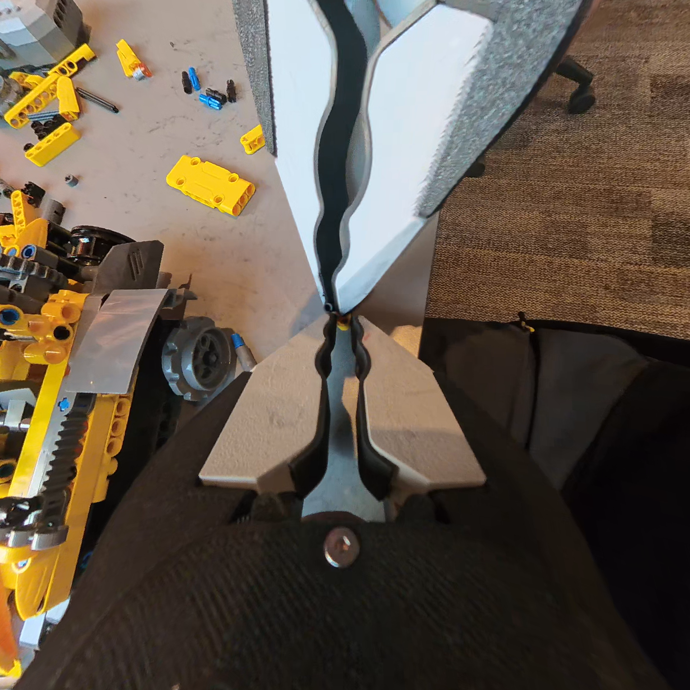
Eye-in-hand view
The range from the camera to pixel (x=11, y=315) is 0.093 m.
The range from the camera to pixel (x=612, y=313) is 0.779 m.
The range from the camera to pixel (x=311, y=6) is 0.074 m.
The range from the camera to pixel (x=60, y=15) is 0.224 m.
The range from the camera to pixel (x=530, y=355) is 0.247 m.
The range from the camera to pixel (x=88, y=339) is 0.103 m.
